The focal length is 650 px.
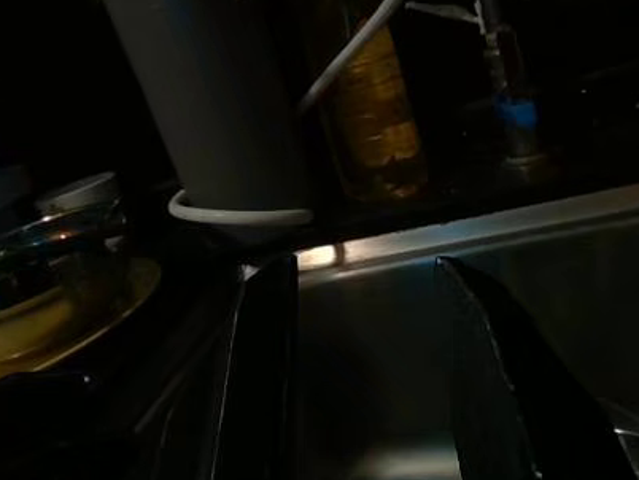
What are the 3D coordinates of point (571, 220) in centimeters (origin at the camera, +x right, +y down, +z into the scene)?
(18.5, -1.5, 47.0)

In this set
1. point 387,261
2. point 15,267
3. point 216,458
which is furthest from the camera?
point 387,261

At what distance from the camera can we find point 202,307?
0.508 metres

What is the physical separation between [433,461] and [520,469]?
0.500 m

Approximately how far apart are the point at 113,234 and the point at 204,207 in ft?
0.392

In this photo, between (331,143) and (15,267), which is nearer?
(15,267)

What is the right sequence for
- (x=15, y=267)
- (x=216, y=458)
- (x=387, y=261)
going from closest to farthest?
(x=216, y=458)
(x=15, y=267)
(x=387, y=261)

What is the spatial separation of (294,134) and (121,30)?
0.549 feet

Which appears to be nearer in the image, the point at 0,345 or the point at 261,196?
the point at 0,345

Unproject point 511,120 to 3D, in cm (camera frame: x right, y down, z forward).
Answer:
(14.4, -9.1, 47.5)

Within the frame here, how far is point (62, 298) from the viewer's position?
426 mm

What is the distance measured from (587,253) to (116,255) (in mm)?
341

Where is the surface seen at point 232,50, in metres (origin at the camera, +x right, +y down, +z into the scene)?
(-0.069, -0.151, 0.495)

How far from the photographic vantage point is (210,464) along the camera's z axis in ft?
0.212

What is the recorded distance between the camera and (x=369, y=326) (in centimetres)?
52.5

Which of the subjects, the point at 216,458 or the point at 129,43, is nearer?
the point at 216,458

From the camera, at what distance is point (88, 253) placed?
1.423 feet

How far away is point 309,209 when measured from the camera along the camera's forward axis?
1.845ft

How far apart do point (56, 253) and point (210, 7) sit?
21.6 cm

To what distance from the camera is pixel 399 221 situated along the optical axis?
528 millimetres

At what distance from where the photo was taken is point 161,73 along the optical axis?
502 mm

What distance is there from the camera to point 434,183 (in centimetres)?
55.4

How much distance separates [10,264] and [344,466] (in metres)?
0.311
